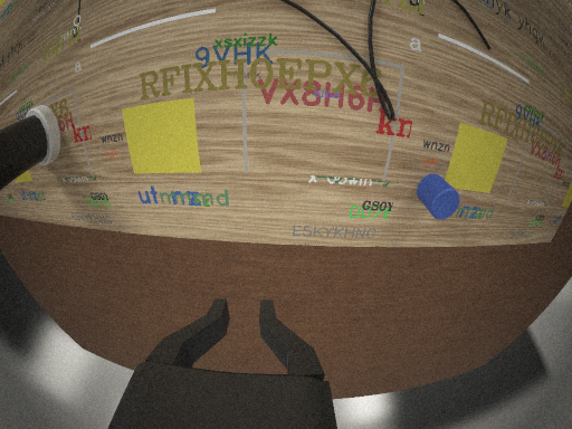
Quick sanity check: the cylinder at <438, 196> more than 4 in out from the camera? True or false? true
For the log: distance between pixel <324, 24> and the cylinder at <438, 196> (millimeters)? Estimated: 192 mm.
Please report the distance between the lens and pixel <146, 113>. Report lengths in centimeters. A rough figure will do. About 20 cm from the camera.
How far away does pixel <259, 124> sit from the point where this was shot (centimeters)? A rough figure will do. Roughly 21 cm from the viewpoint.
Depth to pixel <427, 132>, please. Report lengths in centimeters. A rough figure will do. 20 cm from the camera.
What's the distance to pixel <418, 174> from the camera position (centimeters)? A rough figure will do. Somewhere near 23 cm.
